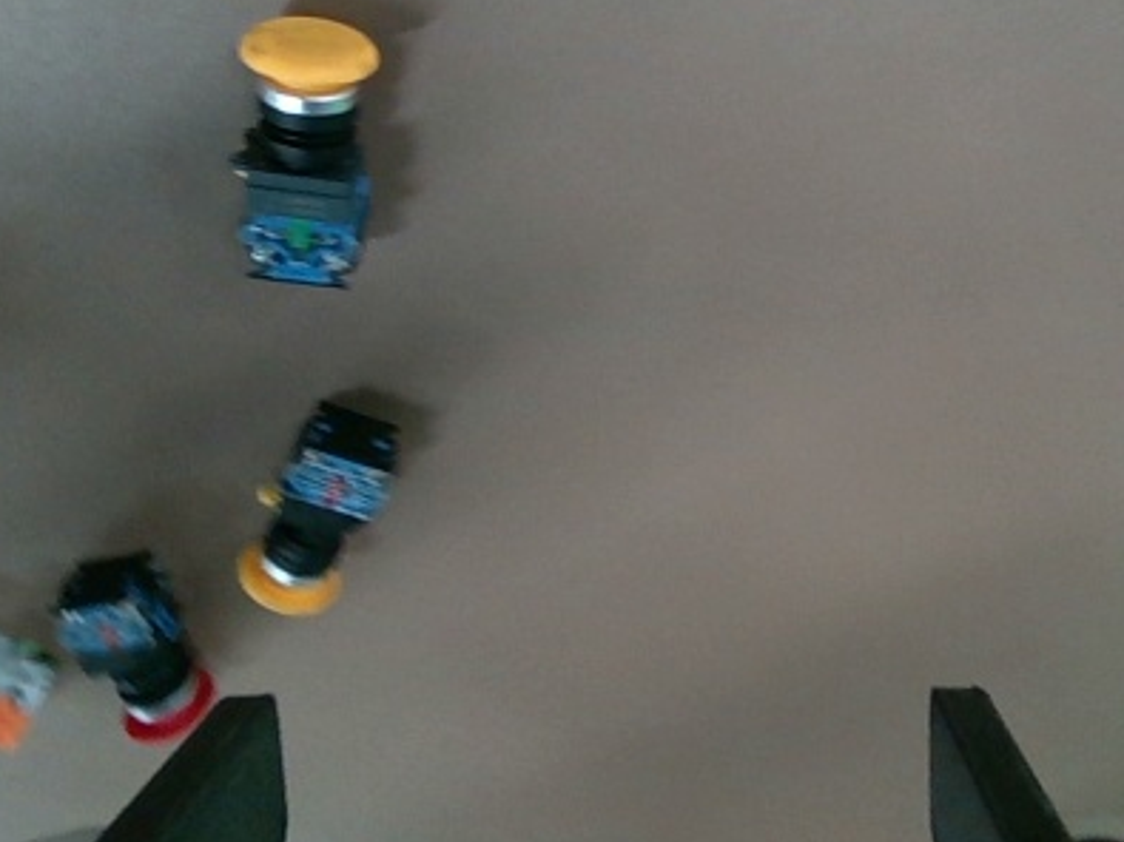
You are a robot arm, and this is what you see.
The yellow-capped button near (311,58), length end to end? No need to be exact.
It's about 4 cm long.

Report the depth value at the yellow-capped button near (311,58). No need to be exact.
Estimated at 32 cm.

